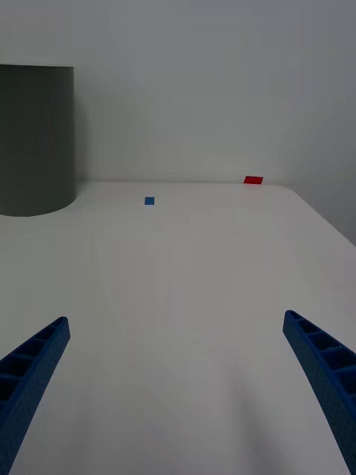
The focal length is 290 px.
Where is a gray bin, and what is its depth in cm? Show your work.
Location: (33, 140)
Endpoints: (38, 66), (38, 214)
Span in pixels = 214 - 66 = 148 px
True span: about 22.7 cm
Depth = focal length * true span / span in pixels = 290 * 22.7 / 148 = 44.5 cm
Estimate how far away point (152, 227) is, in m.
0.49
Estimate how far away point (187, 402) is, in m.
0.24
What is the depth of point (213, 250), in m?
0.44
